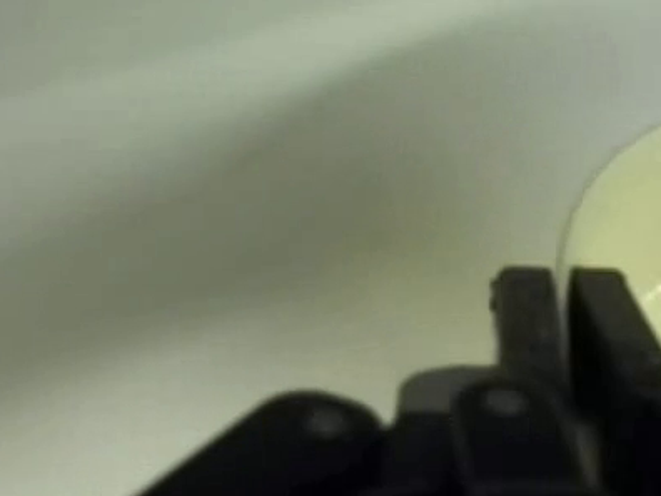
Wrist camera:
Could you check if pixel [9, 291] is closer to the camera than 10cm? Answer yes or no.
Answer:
No.
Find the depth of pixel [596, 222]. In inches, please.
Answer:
Maybe 7.0in.
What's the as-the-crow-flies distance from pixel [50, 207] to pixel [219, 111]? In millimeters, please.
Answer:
roughly 32mm
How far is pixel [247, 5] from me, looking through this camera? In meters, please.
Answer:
The depth is 0.202m.
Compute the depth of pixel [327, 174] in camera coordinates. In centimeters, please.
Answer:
Close to 20.8cm.
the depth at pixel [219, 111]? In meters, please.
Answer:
0.200m from the camera.
